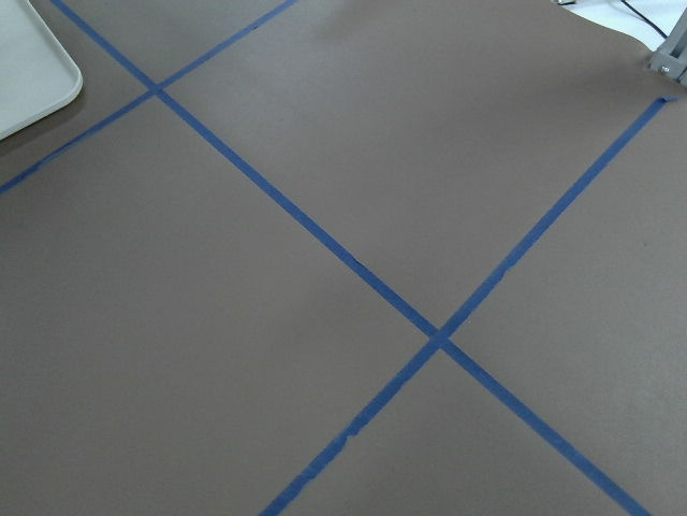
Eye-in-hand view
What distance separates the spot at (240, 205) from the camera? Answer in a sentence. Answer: Its depth is about 18.2 inches.
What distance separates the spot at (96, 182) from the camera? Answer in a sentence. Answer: Its depth is about 19.1 inches.
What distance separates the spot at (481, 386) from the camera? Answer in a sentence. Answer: Its depth is about 14.8 inches.
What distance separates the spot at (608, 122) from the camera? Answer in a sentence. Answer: Its depth is about 19.2 inches.
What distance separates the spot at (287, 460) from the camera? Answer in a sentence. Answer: Its depth is about 14.0 inches.
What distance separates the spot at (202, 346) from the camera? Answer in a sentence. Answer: Its depth is about 15.8 inches.
